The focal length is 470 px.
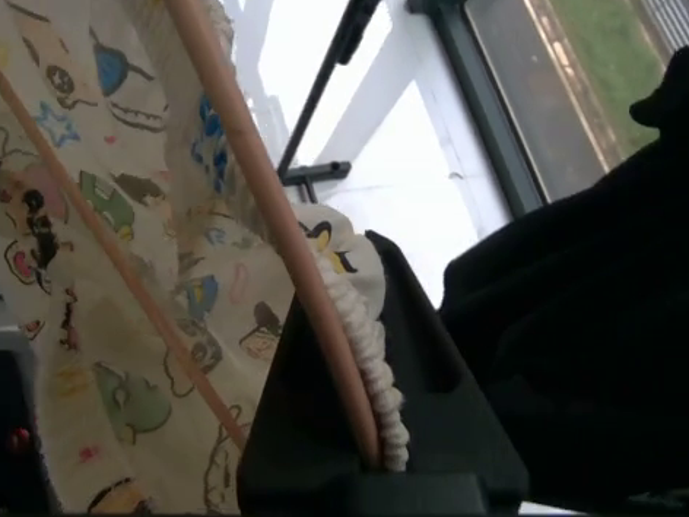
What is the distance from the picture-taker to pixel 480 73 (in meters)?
1.503

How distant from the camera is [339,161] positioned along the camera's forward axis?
129.4 cm

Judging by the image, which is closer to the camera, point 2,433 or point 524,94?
point 2,433

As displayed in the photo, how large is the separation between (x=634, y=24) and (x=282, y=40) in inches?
34.60

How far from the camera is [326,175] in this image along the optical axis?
4.084ft

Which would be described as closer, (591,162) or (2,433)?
(2,433)

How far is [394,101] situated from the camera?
4.702 feet

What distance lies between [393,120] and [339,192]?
1.040 ft

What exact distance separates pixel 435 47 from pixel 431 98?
0.213 metres

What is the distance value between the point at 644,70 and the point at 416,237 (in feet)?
2.072

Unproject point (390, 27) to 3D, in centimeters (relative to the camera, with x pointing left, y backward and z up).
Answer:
(-14.7, -152.5, 74.4)

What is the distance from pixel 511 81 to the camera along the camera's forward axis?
1.426m

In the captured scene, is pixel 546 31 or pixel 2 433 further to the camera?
pixel 546 31

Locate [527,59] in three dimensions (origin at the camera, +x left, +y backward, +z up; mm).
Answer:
(-514, -1360, 561)

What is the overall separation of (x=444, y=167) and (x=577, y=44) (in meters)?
0.442

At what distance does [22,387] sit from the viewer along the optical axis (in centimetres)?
66.6

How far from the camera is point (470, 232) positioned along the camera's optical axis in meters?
1.377

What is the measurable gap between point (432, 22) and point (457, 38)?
130 millimetres

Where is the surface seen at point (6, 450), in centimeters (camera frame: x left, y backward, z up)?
(49.5, -65.2, -28.2)

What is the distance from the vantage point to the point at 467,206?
4.616ft

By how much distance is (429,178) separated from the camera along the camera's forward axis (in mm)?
1384
